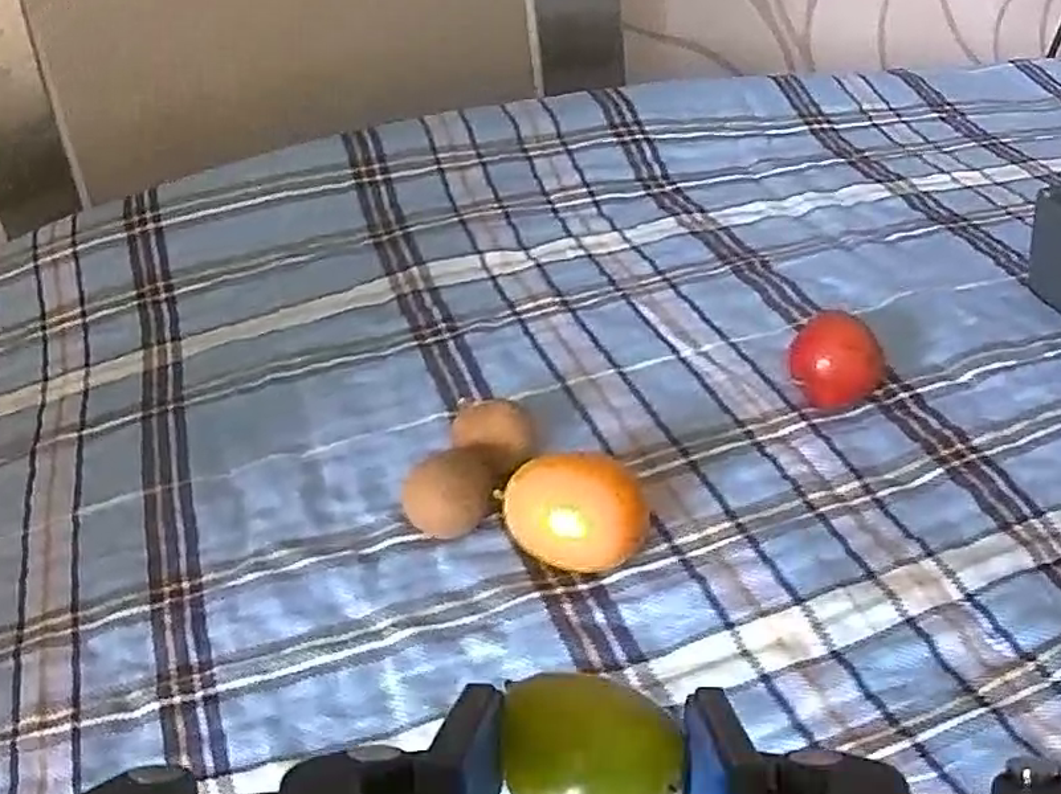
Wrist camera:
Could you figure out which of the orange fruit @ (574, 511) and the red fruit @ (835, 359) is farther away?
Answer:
the red fruit
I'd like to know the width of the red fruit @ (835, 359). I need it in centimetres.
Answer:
approximately 3 centimeters
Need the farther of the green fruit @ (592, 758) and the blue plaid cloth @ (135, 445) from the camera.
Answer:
the blue plaid cloth
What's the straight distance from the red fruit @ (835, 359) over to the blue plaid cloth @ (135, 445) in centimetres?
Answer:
approximately 24 centimeters
